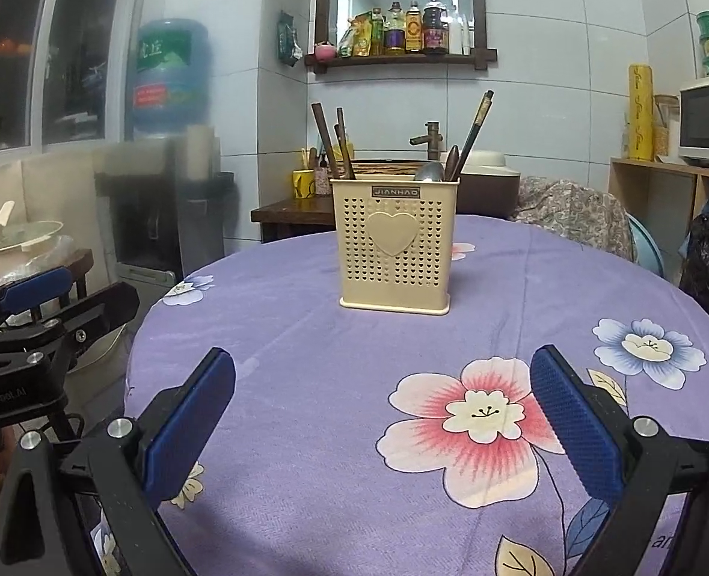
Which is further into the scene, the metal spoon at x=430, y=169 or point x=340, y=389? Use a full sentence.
Looking at the metal spoon at x=430, y=169 and point x=340, y=389, the one further back is the metal spoon at x=430, y=169.

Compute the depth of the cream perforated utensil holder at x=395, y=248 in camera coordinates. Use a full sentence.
From the viewpoint of this photo, the cream perforated utensil holder at x=395, y=248 is 40.6 centimeters away.

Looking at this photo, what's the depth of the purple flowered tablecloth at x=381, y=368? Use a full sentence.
The purple flowered tablecloth at x=381, y=368 sits 33.0 centimeters from the camera.

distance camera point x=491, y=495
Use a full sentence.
In camera coordinates, point x=491, y=495 has a depth of 18.8 centimeters.

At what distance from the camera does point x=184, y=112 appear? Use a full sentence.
Judging by eye, point x=184, y=112 is 99.9 centimeters from the camera.

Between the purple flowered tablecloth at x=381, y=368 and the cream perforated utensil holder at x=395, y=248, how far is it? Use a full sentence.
The distance from the cream perforated utensil holder at x=395, y=248 to the purple flowered tablecloth at x=381, y=368 is 14.2 centimeters.

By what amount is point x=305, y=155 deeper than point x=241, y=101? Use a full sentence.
The depth offset of point x=305, y=155 relative to point x=241, y=101 is 35.6 centimeters.

